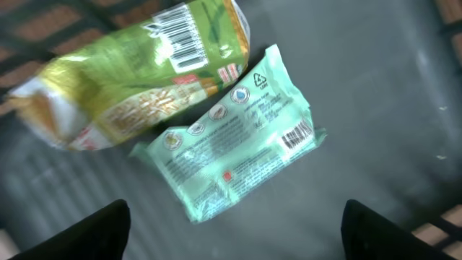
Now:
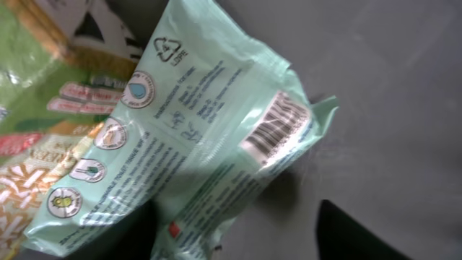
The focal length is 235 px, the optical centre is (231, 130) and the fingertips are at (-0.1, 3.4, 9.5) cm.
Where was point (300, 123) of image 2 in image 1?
[309, 137]
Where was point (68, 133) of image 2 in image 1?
[203, 84]
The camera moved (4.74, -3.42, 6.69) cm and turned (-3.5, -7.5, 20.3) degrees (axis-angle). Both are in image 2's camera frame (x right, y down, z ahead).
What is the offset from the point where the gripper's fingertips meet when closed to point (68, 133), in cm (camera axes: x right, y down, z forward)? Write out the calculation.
Match in image 1: (203, 84)
Lens distortion: small
With the camera's turn undone = (203, 84) rotated by (3.5, 7.5, -20.3) degrees = (216, 77)
Disparity in x = 216 - 68 = 148 px
Pixels from centre = 216 - 231 = -15 px
Depth = (focal length · move right - pixels from centre · move ahead) / disparity = (235 · 4.74 - (-15) · 6.69) / 148 = (1113.9 - (-100.35)) / 148 = 1214.25 / 148 = 8.2 cm
Right of the camera = (x - centre x) · depth / focal length = (68 - 231) · 8.2 / 235 = -5.7 cm
Down from the camera = (y - centre y) · depth / focal length = (133 - 130) · 8.2 / 235 = 0.1 cm
From the fingertips = (right, down, depth) - fingertips = (-5.7, 0.1, 8.2) - (-0.1, 3.4, 9.5) = (-5.6, -3.3, -1.3) cm
Is that point where the fingertips would close? no
